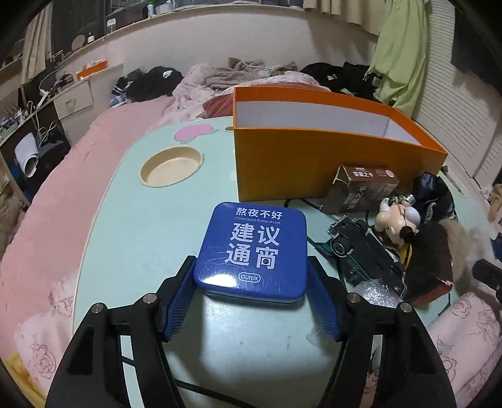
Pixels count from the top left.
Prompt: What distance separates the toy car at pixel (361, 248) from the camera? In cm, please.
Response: 10.7 centimetres.

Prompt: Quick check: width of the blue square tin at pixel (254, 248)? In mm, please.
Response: 64 millimetres.

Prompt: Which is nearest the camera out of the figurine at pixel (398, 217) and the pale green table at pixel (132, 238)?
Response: The figurine.

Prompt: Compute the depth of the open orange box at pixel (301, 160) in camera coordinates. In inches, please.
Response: 5.3 inches.

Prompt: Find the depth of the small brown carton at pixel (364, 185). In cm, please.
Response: 13.0 centimetres.

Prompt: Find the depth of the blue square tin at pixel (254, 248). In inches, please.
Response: 4.5 inches.

